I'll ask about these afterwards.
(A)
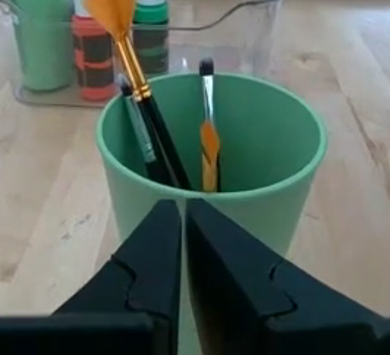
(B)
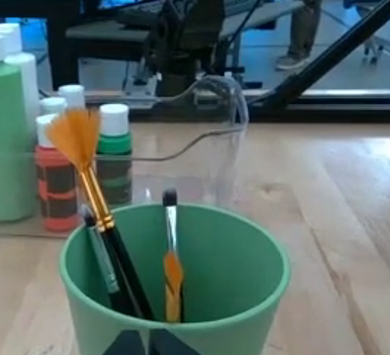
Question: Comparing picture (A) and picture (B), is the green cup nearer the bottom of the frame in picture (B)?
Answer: Yes.

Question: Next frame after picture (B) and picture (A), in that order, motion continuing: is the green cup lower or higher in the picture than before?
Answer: Higher.

